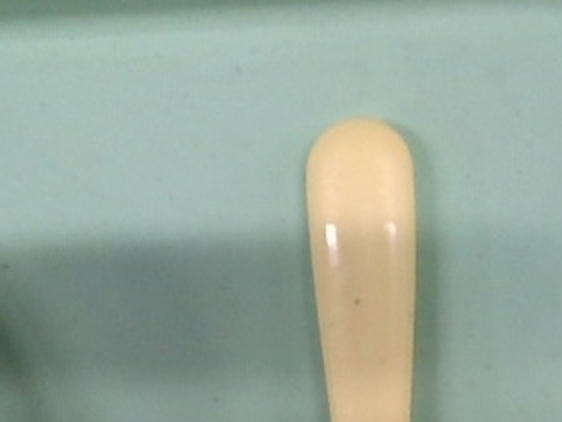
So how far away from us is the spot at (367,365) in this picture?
~0.146 meters
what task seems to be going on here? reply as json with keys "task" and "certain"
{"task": "possibly reaching for or picking up the cream-coloured utensil", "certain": false}
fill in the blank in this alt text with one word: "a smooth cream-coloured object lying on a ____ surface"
teal
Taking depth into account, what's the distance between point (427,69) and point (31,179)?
~0.087 meters
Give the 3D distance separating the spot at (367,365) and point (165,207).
~0.055 meters
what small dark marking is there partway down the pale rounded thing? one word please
speck
